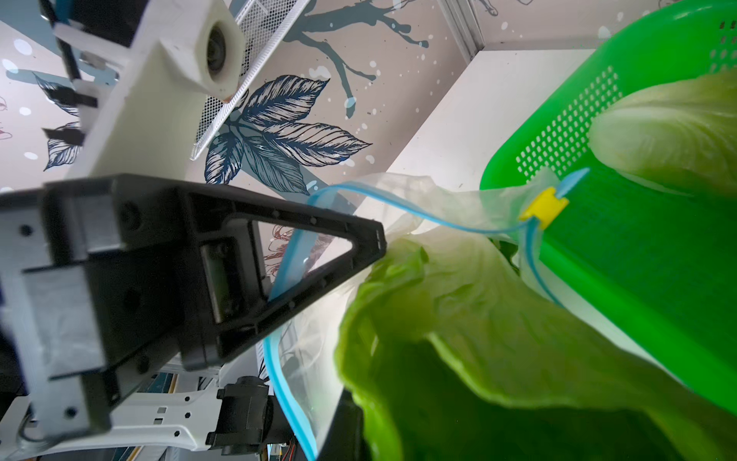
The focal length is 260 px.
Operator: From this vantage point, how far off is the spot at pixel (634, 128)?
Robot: 25.0 cm from the camera.
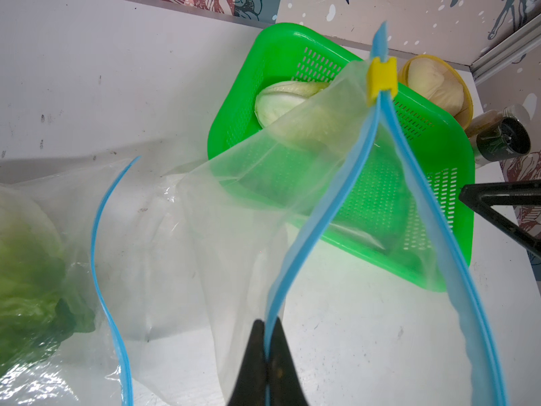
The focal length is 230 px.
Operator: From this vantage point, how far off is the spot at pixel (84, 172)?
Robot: 29.2 cm from the camera.
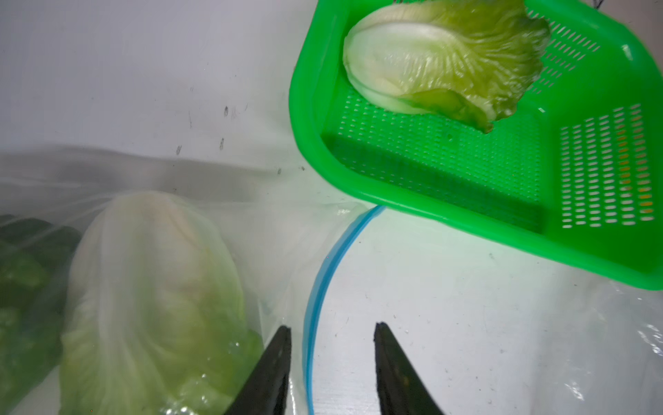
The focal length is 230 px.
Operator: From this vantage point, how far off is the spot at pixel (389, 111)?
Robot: 28.2 cm from the camera.
